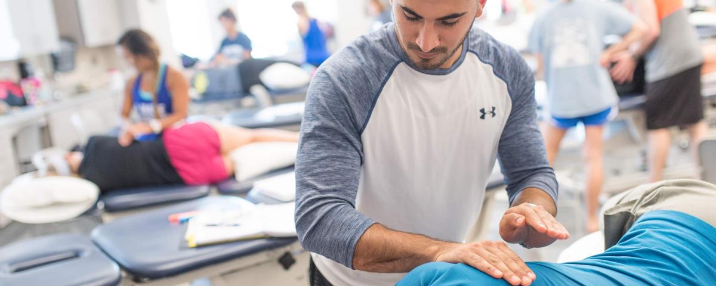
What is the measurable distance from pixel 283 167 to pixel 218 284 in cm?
111

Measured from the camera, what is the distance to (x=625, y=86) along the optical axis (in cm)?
321

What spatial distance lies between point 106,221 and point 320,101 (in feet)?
6.03

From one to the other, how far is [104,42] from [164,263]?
610 cm

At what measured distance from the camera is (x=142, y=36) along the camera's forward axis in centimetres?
305

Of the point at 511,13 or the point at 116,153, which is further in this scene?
the point at 511,13

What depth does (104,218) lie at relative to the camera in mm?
2410

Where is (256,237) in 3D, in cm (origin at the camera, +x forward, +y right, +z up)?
(152, -28, -26)

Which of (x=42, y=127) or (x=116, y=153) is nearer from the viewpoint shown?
(x=116, y=153)

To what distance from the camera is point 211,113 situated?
516 centimetres

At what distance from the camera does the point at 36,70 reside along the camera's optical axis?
548 centimetres

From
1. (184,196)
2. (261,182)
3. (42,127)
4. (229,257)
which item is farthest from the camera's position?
(42,127)

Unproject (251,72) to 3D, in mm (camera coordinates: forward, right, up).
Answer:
(5016, -972, 646)

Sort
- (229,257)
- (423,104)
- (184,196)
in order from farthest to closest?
(184,196)
(229,257)
(423,104)

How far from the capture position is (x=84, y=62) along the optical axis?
6.82m

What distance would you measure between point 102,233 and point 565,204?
2.61 meters

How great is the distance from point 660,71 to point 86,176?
291 centimetres

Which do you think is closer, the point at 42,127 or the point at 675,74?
the point at 675,74

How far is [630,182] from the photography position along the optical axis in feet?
11.1

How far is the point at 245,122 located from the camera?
3473 mm

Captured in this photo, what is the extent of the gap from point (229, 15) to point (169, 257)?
5299 mm

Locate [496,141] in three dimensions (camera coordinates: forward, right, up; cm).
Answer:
(113, 28, 0)

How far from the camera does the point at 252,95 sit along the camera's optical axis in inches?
197
